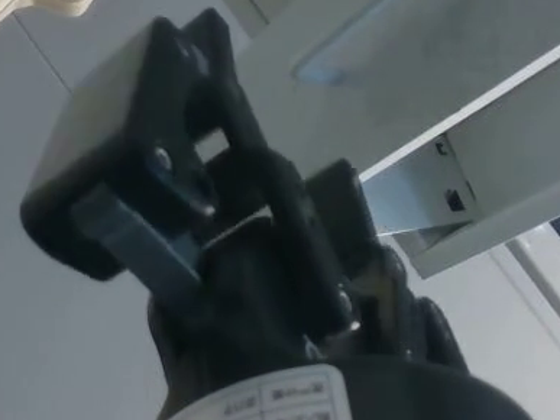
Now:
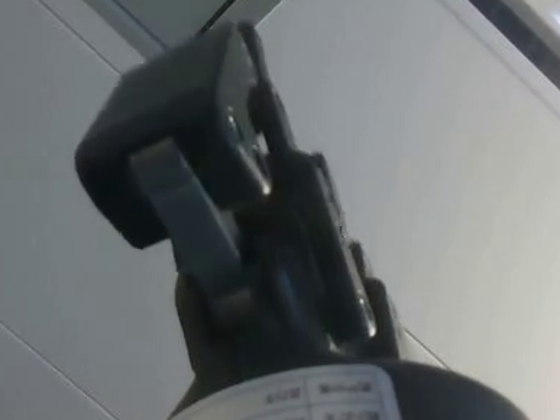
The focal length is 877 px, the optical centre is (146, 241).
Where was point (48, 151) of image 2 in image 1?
[120, 336]
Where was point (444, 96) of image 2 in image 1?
[504, 370]
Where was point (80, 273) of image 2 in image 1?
out of view
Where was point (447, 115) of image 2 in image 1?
[505, 388]
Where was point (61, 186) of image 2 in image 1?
[124, 373]
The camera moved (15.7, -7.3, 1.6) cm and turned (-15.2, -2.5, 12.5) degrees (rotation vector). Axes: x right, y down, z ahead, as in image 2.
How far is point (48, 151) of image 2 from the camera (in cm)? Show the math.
Same point in image 1: (120, 336)
Lens distortion: small
Without the rotation = (120, 336) rotated by (15.2, 2.5, -12.5) degrees = (154, 103)
Parallax in x = 154 - 48 = 106 px
Pixels from centre = 154 - 146 = 8 px
Depth = (focal length * move right - pixels from centre * move ahead) / parallax = (877 * 15.7 - 8 * 1.6) / 106 = (13768.9 - 12.8) / 106 = 13756.1 / 106 = 129.8 cm
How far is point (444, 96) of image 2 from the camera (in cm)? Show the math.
Same point in image 1: (504, 370)
Lens distortion: small
Without the rotation = (504, 370) rotated by (15.2, 2.5, -12.5) degrees = (547, 51)
Parallax in x = 547 - 444 = 103 px
Pixels from centre = 547 - 146 = 401 px
Depth = (focal length * move right - pixels from centre * move ahead) / parallax = (877 * 15.7 - 401 * 1.6) / 103 = (13768.9 - 641.6) / 103 = 13127.3 / 103 = 127.4 cm
